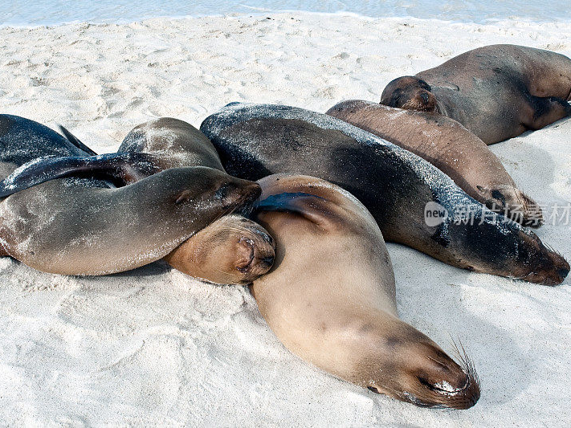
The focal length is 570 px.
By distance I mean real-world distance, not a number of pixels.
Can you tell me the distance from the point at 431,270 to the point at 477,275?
28 cm

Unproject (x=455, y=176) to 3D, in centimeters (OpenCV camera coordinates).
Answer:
(127, -28, 426)

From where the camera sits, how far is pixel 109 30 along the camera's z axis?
8.58 metres

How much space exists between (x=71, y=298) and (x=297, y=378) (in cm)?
127

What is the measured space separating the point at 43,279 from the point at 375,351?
1861 mm

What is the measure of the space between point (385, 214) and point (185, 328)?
57.8 inches

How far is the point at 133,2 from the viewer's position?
11.0 m

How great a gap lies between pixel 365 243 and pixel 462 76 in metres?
3.14

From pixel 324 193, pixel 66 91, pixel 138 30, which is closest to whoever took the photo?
pixel 324 193

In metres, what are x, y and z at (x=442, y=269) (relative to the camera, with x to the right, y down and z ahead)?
(0.95, 0.34, 3.48)

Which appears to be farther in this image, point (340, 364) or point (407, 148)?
point (407, 148)

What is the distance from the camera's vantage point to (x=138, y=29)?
8.60 metres

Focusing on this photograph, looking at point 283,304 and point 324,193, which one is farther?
point 324,193

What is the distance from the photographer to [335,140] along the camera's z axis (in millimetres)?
3762

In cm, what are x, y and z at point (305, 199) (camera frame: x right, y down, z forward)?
(11, -8, 310)

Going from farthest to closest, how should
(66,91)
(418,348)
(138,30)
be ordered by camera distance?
(138,30) → (66,91) → (418,348)

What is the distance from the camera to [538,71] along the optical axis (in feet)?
18.8

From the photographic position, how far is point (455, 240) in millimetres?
3463

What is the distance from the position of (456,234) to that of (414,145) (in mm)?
1085

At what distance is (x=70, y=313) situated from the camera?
2837 millimetres

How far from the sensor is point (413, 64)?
6985 mm

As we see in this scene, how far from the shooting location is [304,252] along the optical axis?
285cm
